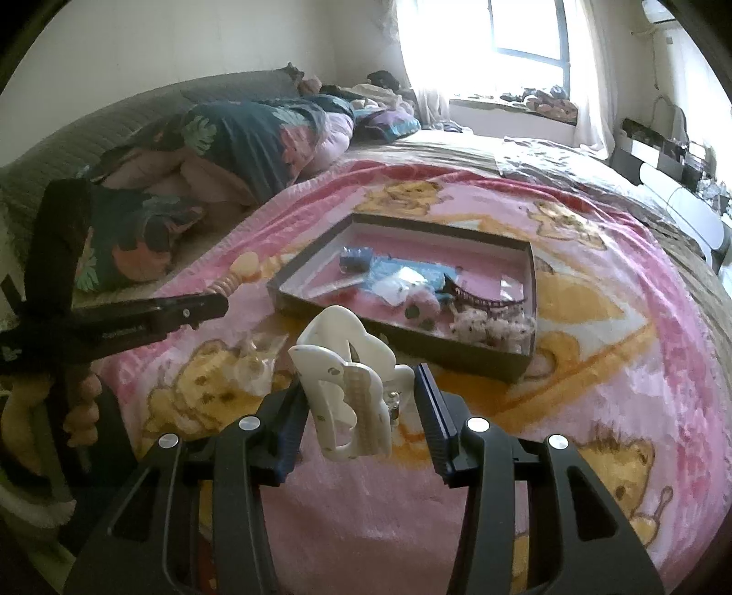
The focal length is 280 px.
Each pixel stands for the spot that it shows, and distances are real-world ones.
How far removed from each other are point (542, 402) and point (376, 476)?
0.166 m

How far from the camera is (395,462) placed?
19.0 cm

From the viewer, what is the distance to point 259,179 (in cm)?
56.7

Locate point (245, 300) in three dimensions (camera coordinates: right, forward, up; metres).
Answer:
(-0.166, 0.373, 0.001)

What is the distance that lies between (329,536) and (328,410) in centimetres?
14.1

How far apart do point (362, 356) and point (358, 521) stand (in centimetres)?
14.7

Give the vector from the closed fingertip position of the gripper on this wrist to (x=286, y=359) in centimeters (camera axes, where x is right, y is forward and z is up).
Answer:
(-8.2, 15.6, -2.5)

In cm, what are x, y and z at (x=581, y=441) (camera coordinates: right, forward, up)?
(19.5, 17.0, -12.5)

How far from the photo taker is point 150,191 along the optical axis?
54.3 cm

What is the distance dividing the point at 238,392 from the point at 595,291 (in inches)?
19.08

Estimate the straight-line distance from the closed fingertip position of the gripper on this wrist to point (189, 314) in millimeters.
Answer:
129

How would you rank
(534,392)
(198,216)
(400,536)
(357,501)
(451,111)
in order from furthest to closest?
1. (451,111)
2. (198,216)
3. (534,392)
4. (357,501)
5. (400,536)

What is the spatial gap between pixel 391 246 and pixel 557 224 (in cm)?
37.4

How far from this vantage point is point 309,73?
1910 millimetres

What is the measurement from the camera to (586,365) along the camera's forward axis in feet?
0.752

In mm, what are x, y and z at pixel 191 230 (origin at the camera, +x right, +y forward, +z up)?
(-438, 603, 179)

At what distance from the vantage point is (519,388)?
0.755 ft

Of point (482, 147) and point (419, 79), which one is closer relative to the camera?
point (482, 147)

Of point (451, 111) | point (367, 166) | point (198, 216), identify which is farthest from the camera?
point (451, 111)

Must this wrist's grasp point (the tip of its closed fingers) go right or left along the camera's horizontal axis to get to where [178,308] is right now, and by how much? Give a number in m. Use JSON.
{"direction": "left", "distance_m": 0.123}

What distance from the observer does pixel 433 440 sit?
0.256ft

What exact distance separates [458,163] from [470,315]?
820 millimetres

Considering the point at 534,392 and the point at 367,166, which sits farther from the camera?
the point at 367,166

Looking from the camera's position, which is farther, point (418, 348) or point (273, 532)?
point (418, 348)

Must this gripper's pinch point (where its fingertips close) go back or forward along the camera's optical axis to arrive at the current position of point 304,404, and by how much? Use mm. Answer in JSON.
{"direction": "back", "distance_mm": 32}

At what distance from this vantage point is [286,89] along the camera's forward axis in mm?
1543

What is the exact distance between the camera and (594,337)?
25.4 centimetres
